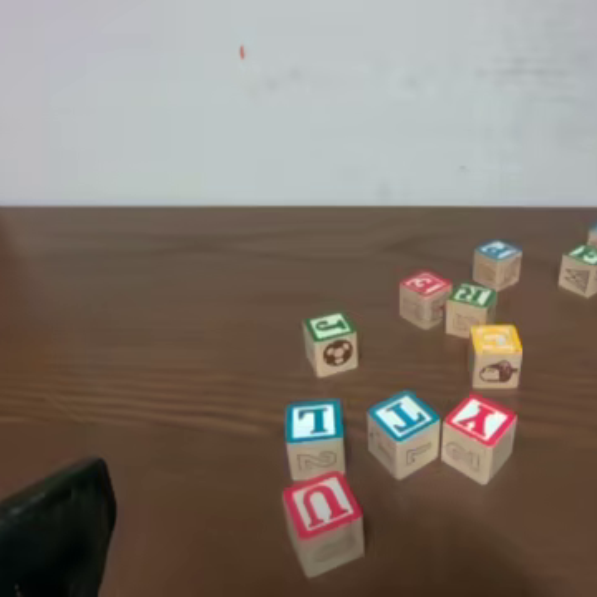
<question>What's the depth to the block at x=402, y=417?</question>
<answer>29cm</answer>
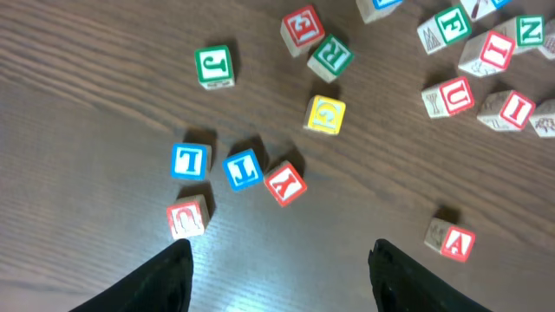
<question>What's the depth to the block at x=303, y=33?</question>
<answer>25cm</answer>
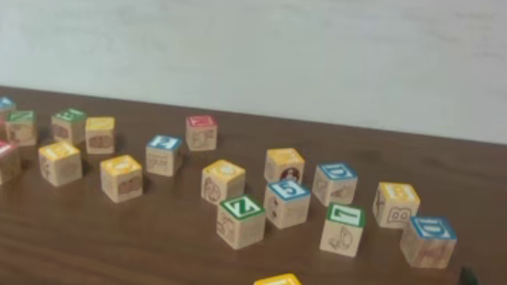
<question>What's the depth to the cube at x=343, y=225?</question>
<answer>37cm</answer>
